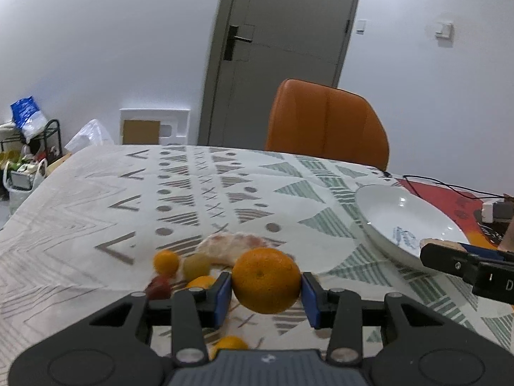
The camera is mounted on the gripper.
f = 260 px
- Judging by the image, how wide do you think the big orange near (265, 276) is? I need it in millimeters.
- roughly 38 millimeters
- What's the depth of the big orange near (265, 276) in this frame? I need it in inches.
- roughly 5.4 inches
